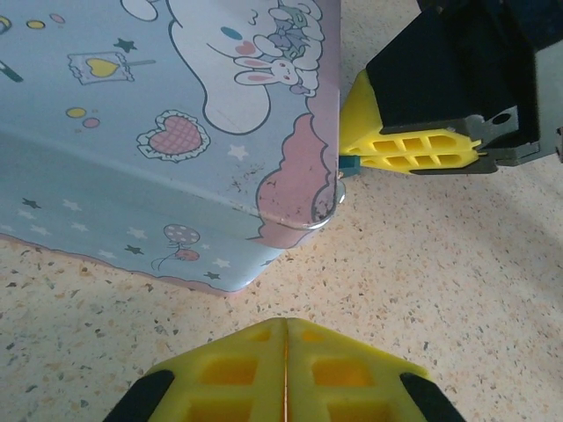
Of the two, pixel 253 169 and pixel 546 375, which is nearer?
pixel 253 169

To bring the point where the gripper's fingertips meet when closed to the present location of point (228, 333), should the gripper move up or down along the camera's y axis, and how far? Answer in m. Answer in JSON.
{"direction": "down", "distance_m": 0.018}

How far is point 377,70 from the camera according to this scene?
15.0 cm

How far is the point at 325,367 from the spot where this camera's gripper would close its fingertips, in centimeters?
2.3

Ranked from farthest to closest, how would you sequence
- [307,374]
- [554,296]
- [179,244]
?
[554,296], [179,244], [307,374]

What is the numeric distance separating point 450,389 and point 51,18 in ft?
0.748

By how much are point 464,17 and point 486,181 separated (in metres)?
0.198

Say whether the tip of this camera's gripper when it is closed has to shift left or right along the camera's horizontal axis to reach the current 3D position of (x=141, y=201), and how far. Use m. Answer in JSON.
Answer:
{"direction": "left", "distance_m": 0.039}

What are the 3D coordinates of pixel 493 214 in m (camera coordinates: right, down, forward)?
(0.174, 0.003, 0.277)

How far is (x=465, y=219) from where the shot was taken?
0.258 metres

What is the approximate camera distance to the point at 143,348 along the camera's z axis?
0.428 feet

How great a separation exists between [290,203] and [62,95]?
2.52 inches

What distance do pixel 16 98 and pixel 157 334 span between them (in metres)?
0.094

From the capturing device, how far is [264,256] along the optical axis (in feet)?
0.366

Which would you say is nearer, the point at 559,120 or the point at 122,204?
the point at 122,204

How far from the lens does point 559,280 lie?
0.269 meters

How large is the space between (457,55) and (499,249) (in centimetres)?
18.0

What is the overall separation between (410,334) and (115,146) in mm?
171

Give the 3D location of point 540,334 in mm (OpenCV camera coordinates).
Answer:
(174, 83, 227)

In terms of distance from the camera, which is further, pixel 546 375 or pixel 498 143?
pixel 546 375

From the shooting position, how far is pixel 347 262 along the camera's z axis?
0.191 metres

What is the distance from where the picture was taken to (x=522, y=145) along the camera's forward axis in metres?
0.131

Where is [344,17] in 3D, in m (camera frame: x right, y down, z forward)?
(0.064, -0.196, 0.344)

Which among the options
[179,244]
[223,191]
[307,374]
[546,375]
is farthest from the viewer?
[546,375]

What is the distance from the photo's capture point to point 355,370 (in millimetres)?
71

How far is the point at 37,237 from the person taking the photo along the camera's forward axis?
4.93 inches

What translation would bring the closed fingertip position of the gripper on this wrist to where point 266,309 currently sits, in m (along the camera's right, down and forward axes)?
(-0.008, 0.011, 0.065)
